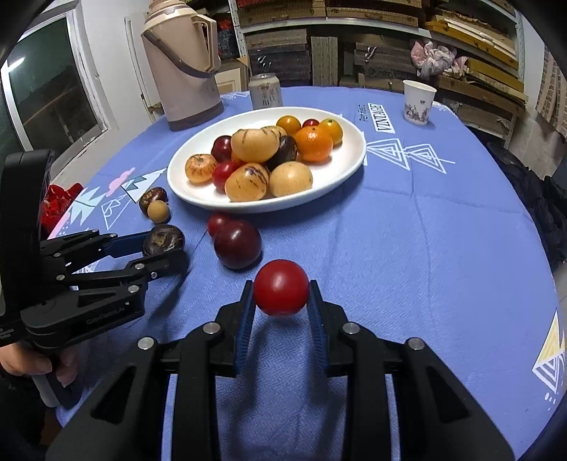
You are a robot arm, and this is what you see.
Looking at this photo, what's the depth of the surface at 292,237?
7.8 in
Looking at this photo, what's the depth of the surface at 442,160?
9.9 in
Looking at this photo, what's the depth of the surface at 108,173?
15.1 in
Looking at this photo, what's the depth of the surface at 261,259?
7.4 in
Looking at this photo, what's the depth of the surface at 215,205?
7.2 in
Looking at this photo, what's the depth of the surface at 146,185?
12.1 in
